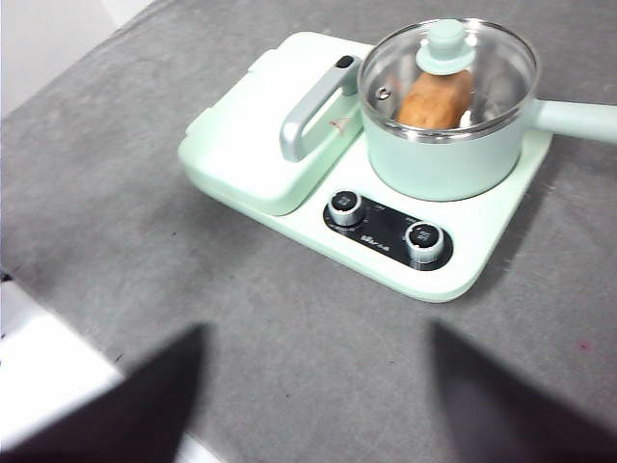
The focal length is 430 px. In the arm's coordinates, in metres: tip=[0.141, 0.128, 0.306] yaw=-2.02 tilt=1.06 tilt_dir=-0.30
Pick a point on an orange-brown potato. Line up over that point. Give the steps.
Orange-brown potato: pixel (436, 99)
Where the gripper would land: below the picture
Gap right in the picture ≈ 0.073 m
Gap up in the picture ≈ 0.278 m
Picture right, in the arm's axes = (cos(yaw), sin(yaw)) = (cos(-2.02), sin(-2.02)) = (-0.434, -0.901)
Picture up, in the arm's axes = (-sin(yaw), cos(yaw)) = (0.901, -0.434)
Move = gap right × picture right + gap up × picture up = 0.073 × (-0.434, -0.901) + 0.278 × (0.901, -0.434) = (0.219, -0.186) m
New position = tip + move = (0.141, 0.128) + (0.219, -0.186) = (0.360, -0.058) m
Distance to move = √(0.219² + (-0.186)²) = 0.287 m
Lined up before the move (within 0.02 m)? 0.287 ≥ 0.02, so no
